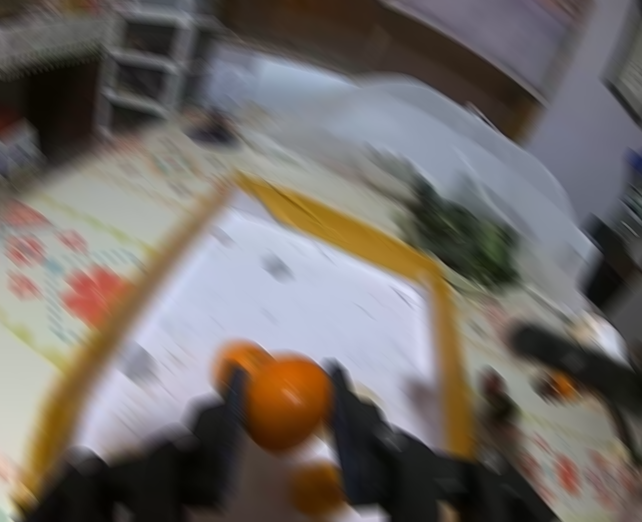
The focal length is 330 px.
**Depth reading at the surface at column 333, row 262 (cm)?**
Maybe 32.7 centimeters.

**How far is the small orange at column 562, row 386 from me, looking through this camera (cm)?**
Estimated at 31.7 centimeters.

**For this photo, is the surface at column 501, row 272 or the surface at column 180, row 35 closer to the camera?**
The surface at column 501, row 272 is closer.

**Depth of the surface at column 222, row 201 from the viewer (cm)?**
It's 29.3 centimeters away.

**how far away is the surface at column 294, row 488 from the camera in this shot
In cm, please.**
It's 14.0 centimeters away.

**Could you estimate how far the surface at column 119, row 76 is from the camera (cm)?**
110.2 centimeters.

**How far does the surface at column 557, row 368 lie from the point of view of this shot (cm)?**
Estimated at 12.1 centimeters.

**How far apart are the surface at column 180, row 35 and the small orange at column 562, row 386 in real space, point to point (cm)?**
~150.0 centimeters

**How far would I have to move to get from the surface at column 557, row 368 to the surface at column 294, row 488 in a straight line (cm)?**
They're about 14.2 centimeters apart.

